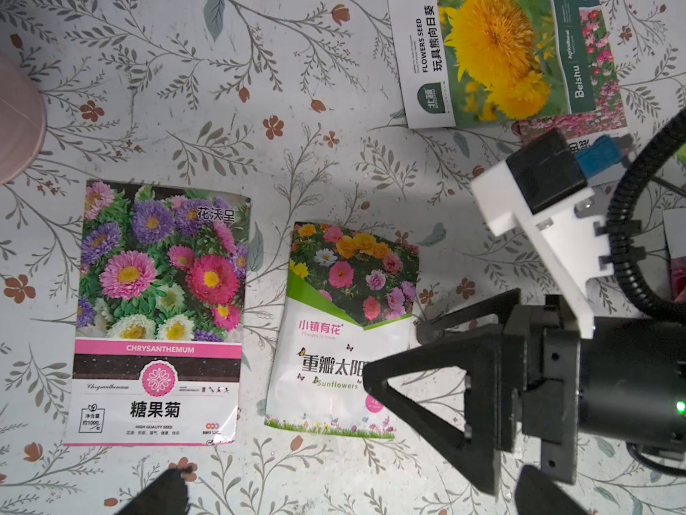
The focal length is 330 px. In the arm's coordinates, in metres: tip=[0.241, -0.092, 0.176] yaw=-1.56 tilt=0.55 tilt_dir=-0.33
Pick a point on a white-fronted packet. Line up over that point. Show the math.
White-fronted packet: at (340, 334)
Where the gripper would land: (301, 377)
Gap right in the picture ≈ 0.030 m
Gap up in the picture ≈ 0.030 m
Picture right, in the arm's axes = (cos(yaw), sin(yaw)) = (cos(-1.56), sin(-1.56)) = (0.011, -1.000)
Picture up, in the arm's axes = (-sin(yaw), cos(yaw)) = (1.000, 0.011)
Move = gap right * picture right + gap up * picture up = 0.030 * (0.011, -1.000) + 0.030 * (1.000, 0.011) = (0.030, -0.030) m
Target = tip + move = (0.241, -0.092) + (0.030, -0.030) = (0.271, -0.122) m
Distance to move = sqrt(0.030^2 + (-0.030)^2) = 0.042 m
Lined up to begin with (within 0.02 m)? 0.042 >= 0.02, so no
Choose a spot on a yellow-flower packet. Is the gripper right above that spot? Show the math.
Yellow-flower packet: at (486, 61)
Where the gripper would land: (301, 377)
Gap right in the picture ≈ 0.159 m
Gap up in the picture ≈ 0.250 m
Picture right, in the arm's axes = (cos(yaw), sin(yaw)) = (cos(-1.56), sin(-1.56)) = (0.011, -1.000)
Picture up, in the arm's axes = (-sin(yaw), cos(yaw)) = (1.000, 0.011)
Move = gap right * picture right + gap up * picture up = 0.159 * (0.011, -1.000) + 0.250 * (1.000, 0.011) = (0.252, -0.156) m
Target = tip + move = (0.241, -0.092) + (0.252, -0.156) = (0.493, -0.248) m
Distance to move = sqrt(0.252^2 + (-0.156)^2) = 0.296 m
Lined up (within 0.02 m)? 0.296 >= 0.02, so no
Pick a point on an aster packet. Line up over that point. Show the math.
Aster packet: at (158, 313)
Where the gripper would land: (301, 377)
Gap right in the picture ≈ -0.104 m
Gap up in the picture ≈ 0.046 m
Picture right, in the arm's axes = (cos(yaw), sin(yaw)) = (cos(-1.56), sin(-1.56)) = (0.011, -1.000)
Picture up, in the arm's axes = (-sin(yaw), cos(yaw)) = (1.000, 0.011)
Move = gap right * picture right + gap up * picture up = -0.104 * (0.011, -1.000) + 0.046 * (1.000, 0.011) = (0.045, 0.105) m
Target = tip + move = (0.241, -0.092) + (0.045, 0.105) = (0.286, 0.013) m
Distance to move = sqrt(0.045^2 + 0.105^2) = 0.114 m
Lined up to begin with (within 0.02 m)? 0.114 >= 0.02, so no
